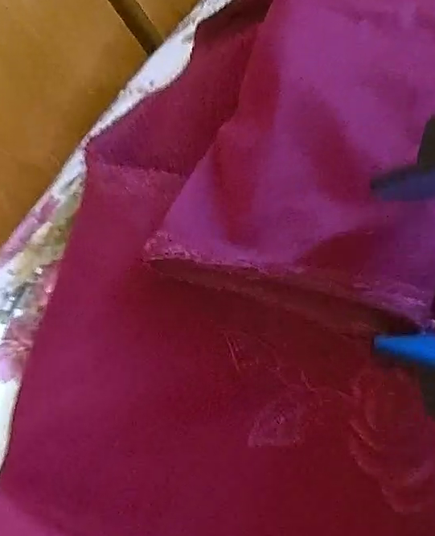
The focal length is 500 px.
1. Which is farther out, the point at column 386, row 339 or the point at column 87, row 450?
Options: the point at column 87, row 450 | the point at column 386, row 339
the point at column 87, row 450
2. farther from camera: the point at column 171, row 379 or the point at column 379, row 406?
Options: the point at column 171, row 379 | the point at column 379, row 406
the point at column 171, row 379
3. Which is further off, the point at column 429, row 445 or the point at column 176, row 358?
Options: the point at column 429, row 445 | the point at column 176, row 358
the point at column 176, row 358
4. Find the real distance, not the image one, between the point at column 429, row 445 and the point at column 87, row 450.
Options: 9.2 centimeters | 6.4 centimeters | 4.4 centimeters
9.2 centimeters
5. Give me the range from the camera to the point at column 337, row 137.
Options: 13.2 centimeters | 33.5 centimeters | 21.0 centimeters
13.2 centimeters
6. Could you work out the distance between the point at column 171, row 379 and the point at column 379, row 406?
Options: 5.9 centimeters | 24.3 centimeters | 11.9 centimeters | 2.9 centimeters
5.9 centimeters
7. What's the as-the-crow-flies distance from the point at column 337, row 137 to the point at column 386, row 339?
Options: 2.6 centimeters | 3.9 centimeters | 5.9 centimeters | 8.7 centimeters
5.9 centimeters
